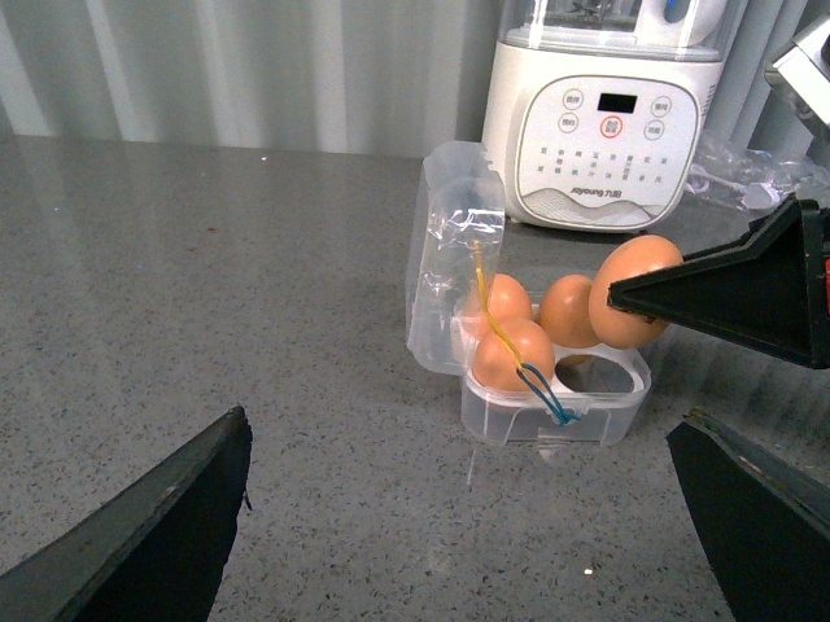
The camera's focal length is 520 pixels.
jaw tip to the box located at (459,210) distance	14.6 cm.
